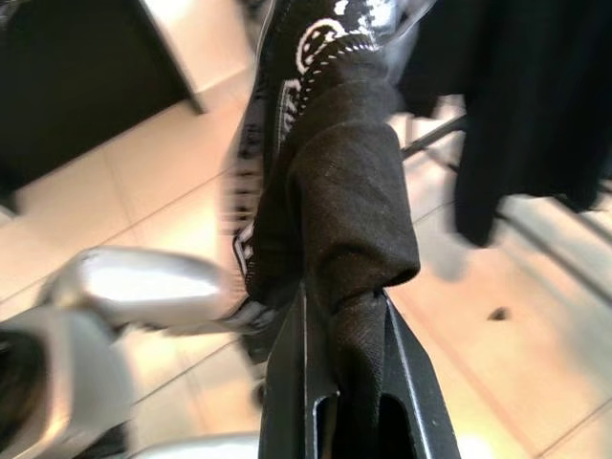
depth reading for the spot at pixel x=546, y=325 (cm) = 85.7
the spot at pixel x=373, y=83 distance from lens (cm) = 12.5
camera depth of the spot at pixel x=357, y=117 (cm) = 10.6
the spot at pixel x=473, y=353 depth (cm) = 86.4
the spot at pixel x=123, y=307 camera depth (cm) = 37.5
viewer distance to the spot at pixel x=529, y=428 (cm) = 79.9
